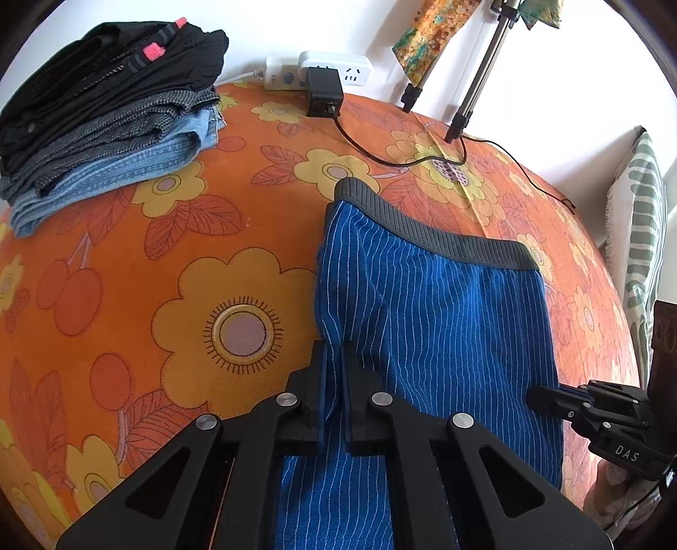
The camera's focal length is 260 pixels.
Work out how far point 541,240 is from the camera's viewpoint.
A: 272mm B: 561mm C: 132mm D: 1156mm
A

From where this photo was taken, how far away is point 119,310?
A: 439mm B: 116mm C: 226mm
B

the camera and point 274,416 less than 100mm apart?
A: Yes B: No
A

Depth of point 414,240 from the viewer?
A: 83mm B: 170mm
B

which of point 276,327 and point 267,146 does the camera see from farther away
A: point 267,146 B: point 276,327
A

